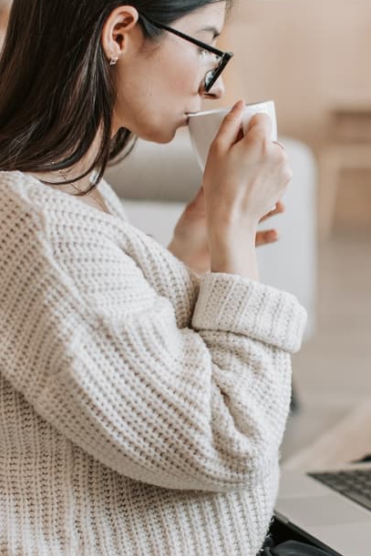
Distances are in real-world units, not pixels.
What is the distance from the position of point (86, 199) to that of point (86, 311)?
22cm

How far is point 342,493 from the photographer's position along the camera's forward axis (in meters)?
1.31

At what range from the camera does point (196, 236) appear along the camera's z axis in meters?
1.28

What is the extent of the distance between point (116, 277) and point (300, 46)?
4299 mm

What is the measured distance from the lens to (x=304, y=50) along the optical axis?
5044 mm

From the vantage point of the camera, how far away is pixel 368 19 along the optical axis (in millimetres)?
4941

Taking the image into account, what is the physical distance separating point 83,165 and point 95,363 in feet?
0.74

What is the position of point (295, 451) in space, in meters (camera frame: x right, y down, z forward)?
(0.20, 0.32, 2.06)

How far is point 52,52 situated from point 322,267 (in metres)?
3.10

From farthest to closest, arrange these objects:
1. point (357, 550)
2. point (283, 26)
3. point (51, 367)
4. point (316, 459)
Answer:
point (283, 26) > point (316, 459) > point (357, 550) > point (51, 367)

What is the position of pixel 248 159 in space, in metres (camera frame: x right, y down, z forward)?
(0.06, -0.11, 1.01)

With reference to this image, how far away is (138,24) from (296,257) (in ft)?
4.22

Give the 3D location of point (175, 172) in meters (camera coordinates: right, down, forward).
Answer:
(-0.02, -0.20, 2.12)

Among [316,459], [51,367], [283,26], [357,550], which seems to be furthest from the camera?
[283,26]

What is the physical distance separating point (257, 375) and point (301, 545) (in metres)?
0.25

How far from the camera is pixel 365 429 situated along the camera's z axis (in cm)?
217

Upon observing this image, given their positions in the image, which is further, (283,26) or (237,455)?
(283,26)

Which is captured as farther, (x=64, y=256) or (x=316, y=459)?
(x=316, y=459)

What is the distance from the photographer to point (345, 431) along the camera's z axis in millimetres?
2158

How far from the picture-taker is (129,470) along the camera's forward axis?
0.93 metres

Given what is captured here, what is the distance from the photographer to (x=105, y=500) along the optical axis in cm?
97

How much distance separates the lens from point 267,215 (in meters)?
1.08

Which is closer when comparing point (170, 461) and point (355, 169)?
point (170, 461)
